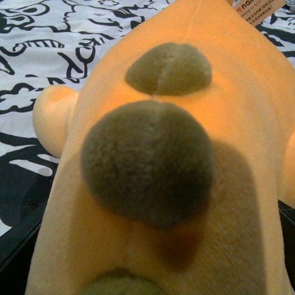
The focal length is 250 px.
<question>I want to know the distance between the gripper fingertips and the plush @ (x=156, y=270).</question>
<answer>That's about 0.043 m.</answer>
